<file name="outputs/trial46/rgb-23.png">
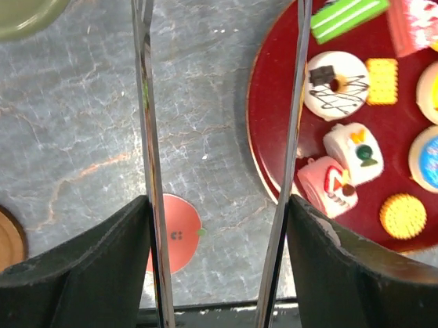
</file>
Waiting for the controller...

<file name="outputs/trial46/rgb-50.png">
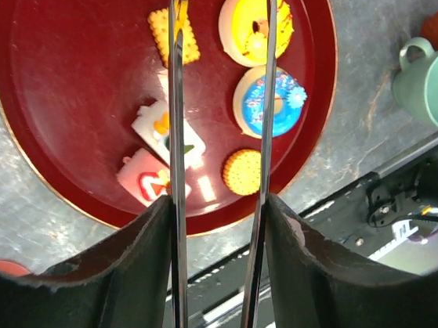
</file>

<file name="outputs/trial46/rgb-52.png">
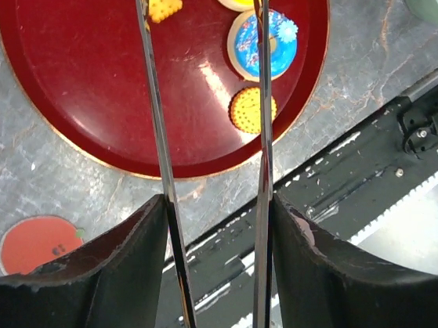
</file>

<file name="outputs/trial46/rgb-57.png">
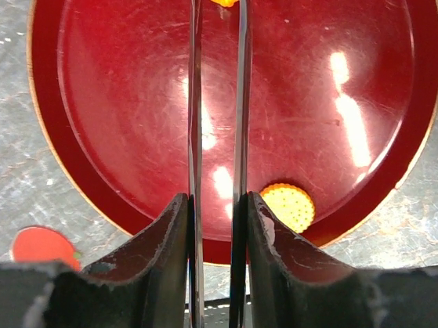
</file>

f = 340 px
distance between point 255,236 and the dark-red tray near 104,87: 0.228 m.
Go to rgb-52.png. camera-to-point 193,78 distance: 0.339 m.
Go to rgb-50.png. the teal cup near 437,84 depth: 0.386 m.
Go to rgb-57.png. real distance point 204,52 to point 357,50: 0.111 m.
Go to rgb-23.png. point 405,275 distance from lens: 0.061 m.
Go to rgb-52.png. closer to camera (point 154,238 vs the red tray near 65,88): Point 154,238.
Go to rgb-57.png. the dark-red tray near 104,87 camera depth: 0.283 m.
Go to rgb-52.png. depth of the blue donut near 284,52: 0.324 m.
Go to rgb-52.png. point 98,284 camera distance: 0.066 m.
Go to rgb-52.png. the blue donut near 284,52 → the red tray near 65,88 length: 0.209 m.
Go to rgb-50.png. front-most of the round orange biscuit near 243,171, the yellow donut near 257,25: The yellow donut.
